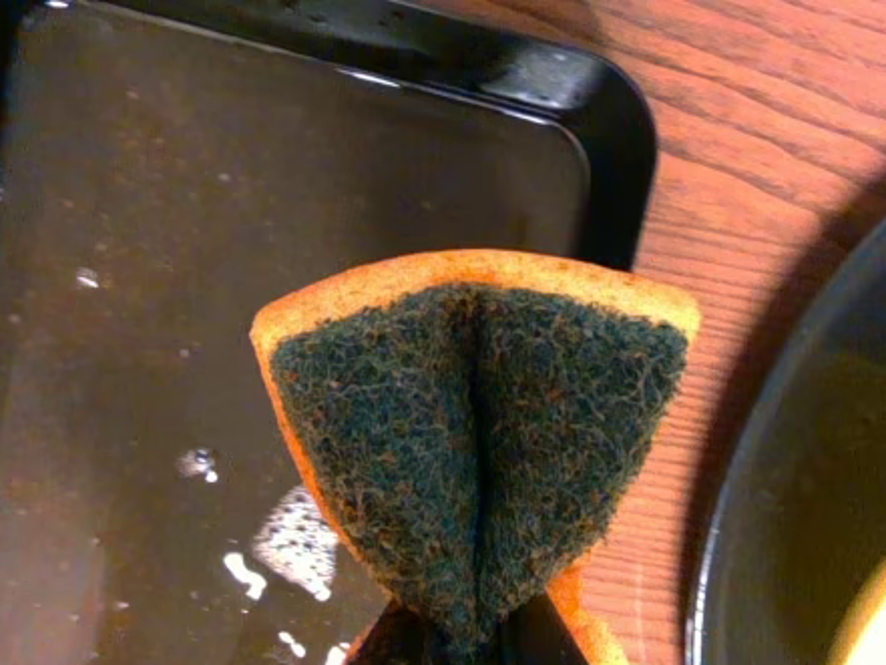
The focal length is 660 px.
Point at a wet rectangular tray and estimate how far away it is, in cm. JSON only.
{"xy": [147, 159], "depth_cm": 19.0}
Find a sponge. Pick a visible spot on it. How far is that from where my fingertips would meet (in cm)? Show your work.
Where the fingertips would meet: pixel (462, 593), depth ≈ 9.5 cm
Sponge: pixel (473, 370), depth ≈ 8.4 cm
Ahead = object depth − fingertip depth = 8.4 − 9.5 = -1.1 cm
Right of the fingertips ≈ 0.2 cm
Down from the fingertips ≈ -3.3 cm
Distance = √(ahead² + right² + down²) = √((-1.1)² + 0.2² + (-3.3)²) = 3.5 cm
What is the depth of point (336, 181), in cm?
19.8
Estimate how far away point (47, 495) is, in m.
0.196
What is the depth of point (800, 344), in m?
0.211
